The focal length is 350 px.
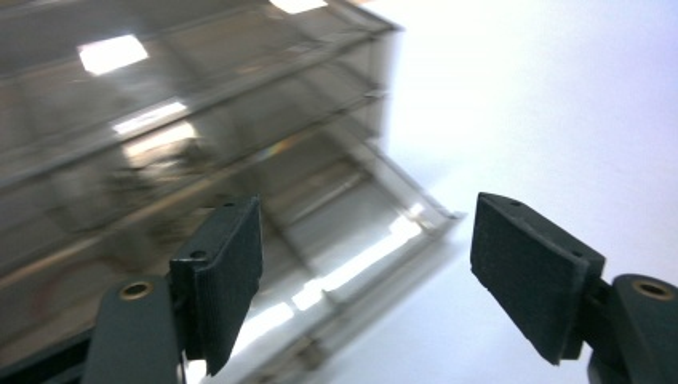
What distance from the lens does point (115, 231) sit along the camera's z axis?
5.37 inches

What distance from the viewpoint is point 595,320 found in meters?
0.065

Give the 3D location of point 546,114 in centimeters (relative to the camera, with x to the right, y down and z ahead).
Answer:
(17.5, -6.6, 29.2)

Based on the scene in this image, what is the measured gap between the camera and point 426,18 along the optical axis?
1.288 ft

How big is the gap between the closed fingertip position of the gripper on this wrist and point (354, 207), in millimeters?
112

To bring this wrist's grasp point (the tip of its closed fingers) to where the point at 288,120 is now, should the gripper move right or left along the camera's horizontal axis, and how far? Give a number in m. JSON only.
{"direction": "left", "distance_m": 0.033}

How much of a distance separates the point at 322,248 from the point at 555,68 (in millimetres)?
301

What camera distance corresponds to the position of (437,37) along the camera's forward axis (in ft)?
1.202

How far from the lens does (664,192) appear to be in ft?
0.798

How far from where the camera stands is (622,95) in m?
0.312

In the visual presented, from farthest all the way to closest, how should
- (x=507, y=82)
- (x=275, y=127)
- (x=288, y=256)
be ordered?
(x=507, y=82), (x=288, y=256), (x=275, y=127)

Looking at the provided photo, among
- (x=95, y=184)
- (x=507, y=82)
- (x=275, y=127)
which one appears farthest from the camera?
(x=507, y=82)

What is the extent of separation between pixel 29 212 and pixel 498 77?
346 mm

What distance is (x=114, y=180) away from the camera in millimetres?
122

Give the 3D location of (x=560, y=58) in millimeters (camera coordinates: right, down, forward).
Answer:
(224, -136, 349)

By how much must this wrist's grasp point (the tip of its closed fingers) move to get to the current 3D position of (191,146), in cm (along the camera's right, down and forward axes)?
(-6.6, -2.5, 1.8)

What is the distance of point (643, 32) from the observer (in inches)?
15.16

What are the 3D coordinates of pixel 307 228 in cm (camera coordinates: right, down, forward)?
(-1.9, 2.2, 21.4)

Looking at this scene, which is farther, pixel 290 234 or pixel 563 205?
pixel 563 205

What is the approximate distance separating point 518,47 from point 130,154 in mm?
380

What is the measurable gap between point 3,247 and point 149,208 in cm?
4.4

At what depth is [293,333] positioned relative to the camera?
17.6 cm

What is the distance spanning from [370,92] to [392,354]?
5.31 inches

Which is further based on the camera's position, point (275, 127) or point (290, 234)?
point (290, 234)

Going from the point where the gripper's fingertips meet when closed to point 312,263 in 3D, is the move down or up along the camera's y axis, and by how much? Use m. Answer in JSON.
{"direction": "down", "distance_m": 0.033}

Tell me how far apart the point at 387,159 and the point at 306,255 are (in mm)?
96

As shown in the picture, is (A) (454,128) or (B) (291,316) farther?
(A) (454,128)
